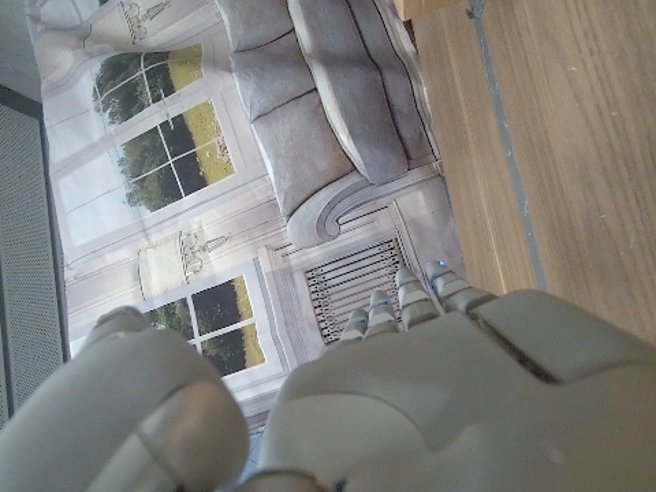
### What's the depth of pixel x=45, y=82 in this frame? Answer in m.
0.754 metres.

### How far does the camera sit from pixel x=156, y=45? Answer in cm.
72.8 centimetres.

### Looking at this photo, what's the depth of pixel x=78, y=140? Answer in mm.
704 millimetres.

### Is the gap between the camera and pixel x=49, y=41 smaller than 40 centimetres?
No.

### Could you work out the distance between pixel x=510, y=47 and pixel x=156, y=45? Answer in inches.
30.8 inches.

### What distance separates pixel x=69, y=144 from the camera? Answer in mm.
709 millimetres.

